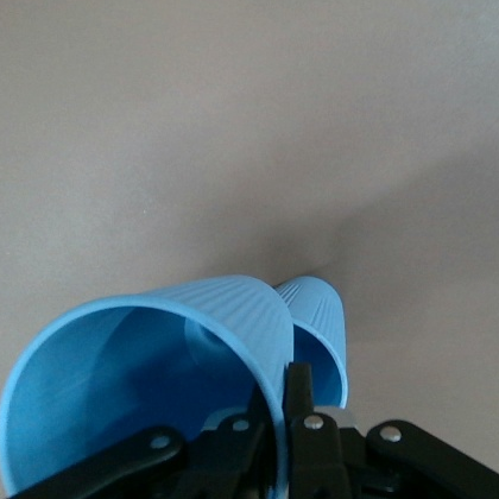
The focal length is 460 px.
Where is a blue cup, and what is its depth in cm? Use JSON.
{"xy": [177, 354], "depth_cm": 21.2}
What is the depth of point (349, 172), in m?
0.329
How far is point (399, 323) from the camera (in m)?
0.346
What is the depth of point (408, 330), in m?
0.346
